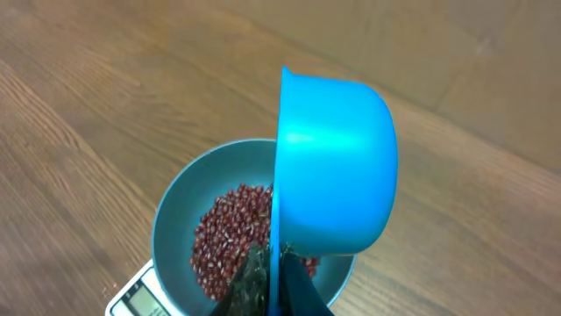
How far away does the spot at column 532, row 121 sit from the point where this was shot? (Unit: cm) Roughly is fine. ~36 centimetres
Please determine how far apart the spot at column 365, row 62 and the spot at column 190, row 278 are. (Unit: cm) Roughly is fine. ~41 centimetres
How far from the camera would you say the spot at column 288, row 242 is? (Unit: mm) ~90 millimetres
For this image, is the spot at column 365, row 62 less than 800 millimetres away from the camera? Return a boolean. True
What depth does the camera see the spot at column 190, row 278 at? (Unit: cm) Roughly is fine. ~25 centimetres
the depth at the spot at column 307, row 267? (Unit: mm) ~267 millimetres
